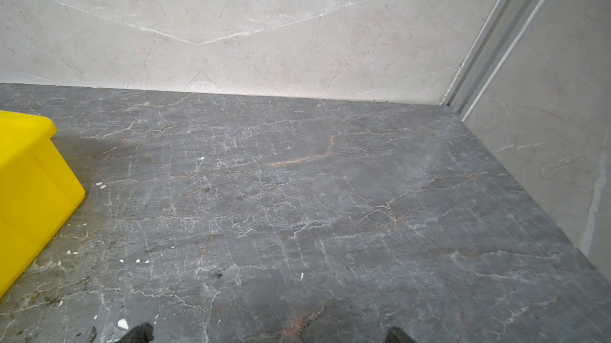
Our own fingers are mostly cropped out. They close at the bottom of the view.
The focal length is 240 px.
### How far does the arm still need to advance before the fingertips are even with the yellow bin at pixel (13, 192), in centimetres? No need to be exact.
approx. 10 centimetres

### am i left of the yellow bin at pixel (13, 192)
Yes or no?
no

